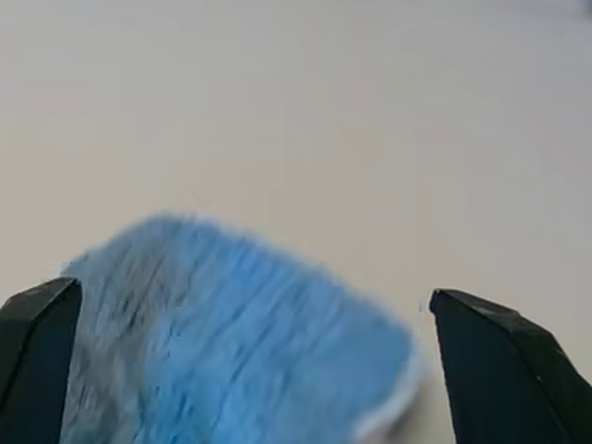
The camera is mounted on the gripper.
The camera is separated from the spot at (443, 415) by 7.7 inches.
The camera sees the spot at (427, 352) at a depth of 8.4 inches.
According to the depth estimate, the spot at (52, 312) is 4.0 inches from the camera.
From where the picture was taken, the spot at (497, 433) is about 3.9 inches away.
